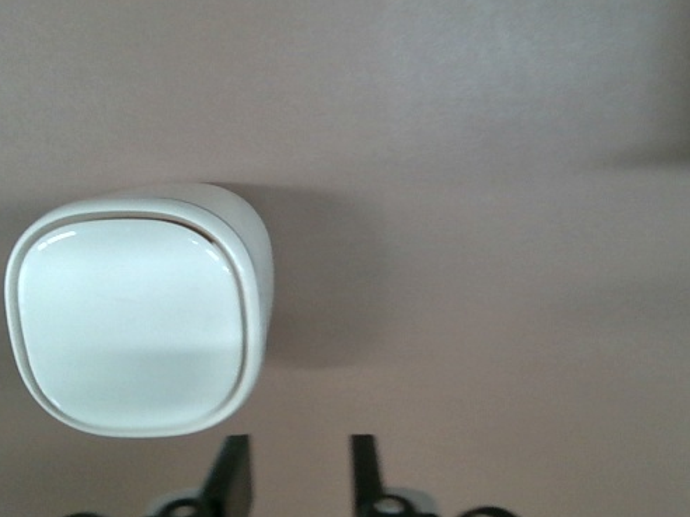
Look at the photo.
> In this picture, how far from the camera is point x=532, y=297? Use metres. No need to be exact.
It's about 0.42 m away.
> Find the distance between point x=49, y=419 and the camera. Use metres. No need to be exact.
Roughly 0.43 m from the viewpoint.
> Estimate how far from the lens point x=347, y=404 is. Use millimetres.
Maybe 437 mm.
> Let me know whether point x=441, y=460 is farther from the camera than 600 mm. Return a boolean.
False
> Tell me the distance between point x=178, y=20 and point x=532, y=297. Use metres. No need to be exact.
Somewhere around 0.33 m.
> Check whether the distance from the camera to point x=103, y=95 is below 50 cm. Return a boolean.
True
